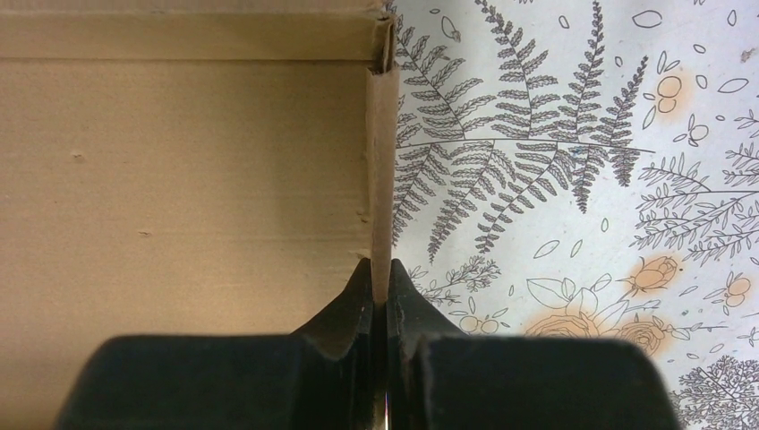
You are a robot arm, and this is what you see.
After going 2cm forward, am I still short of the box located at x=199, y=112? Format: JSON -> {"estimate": true}
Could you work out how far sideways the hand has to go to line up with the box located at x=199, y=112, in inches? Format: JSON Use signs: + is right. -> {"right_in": -2.5}
